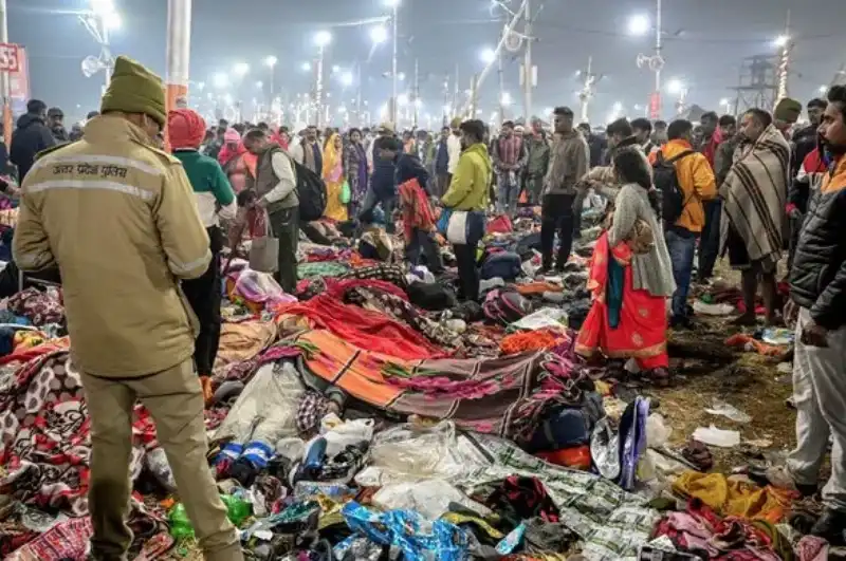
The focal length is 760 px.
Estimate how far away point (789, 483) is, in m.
4.582
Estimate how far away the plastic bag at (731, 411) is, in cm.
596.1
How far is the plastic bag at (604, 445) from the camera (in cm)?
474.6
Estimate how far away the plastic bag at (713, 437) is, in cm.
542.6
